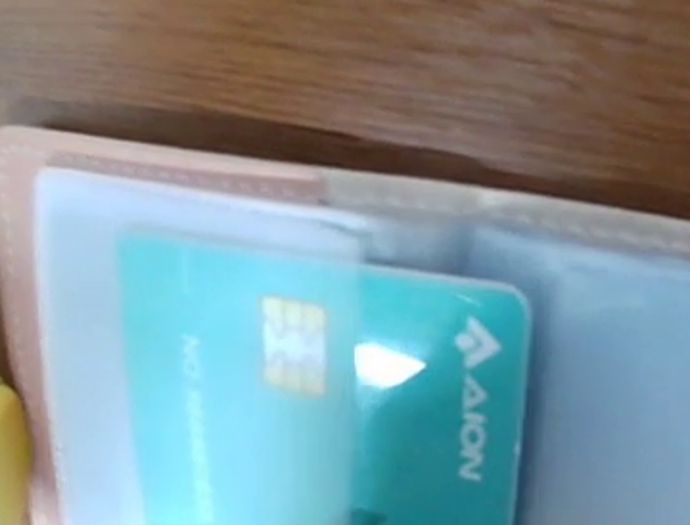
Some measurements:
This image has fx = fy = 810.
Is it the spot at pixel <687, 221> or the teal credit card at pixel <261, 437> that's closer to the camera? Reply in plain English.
Between the spot at pixel <687, 221> and the teal credit card at pixel <261, 437>, the one that comes first in depth is the spot at pixel <687, 221>.

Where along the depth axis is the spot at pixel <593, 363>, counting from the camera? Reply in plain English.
The spot at pixel <593, 363> is at a depth of 9 cm.

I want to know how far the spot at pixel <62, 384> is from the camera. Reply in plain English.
From where the picture was taken, the spot at pixel <62, 384> is about 12 cm away.

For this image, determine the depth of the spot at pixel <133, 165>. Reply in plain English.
The spot at pixel <133, 165> has a depth from the camera of 11 cm.

